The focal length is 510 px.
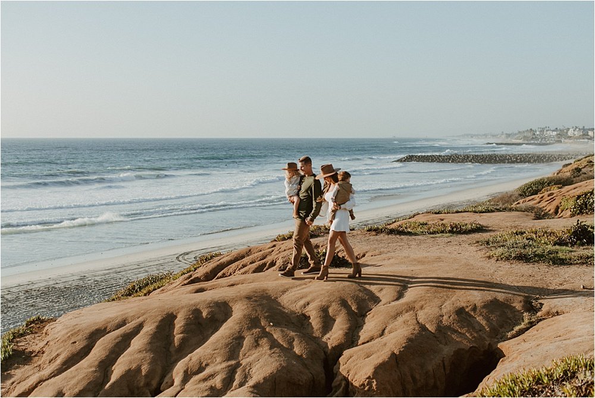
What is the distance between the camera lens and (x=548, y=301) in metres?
7.65

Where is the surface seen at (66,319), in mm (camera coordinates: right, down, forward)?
(-3758, 1949, 8250)

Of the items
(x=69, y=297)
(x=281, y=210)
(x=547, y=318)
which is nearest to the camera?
(x=547, y=318)

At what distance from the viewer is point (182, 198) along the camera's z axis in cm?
3184

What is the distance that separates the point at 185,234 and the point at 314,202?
12311 mm

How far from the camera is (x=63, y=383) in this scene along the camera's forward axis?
20.5 feet

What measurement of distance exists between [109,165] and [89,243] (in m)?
52.6

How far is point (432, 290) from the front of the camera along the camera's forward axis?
7812mm

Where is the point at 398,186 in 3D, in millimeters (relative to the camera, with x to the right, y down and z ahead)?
(7609, -915, 38062)

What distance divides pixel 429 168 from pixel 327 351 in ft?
191

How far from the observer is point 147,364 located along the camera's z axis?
6.36 meters

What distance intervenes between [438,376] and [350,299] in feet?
6.13

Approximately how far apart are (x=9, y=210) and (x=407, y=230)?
75.6 ft

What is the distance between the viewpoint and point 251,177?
4728 cm

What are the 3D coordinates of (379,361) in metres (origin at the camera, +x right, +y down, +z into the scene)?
(0.98, 1.94, 6.08)

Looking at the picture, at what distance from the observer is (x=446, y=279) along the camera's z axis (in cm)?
845

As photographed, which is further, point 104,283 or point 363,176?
point 363,176

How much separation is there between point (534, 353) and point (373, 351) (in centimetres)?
185

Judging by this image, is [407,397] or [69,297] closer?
[407,397]

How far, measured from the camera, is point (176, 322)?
7.19 m

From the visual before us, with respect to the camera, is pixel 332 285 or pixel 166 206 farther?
pixel 166 206

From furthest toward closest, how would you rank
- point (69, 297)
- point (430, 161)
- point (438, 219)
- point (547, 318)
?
point (430, 161) > point (438, 219) > point (69, 297) > point (547, 318)

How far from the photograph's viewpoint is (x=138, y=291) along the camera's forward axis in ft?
38.2
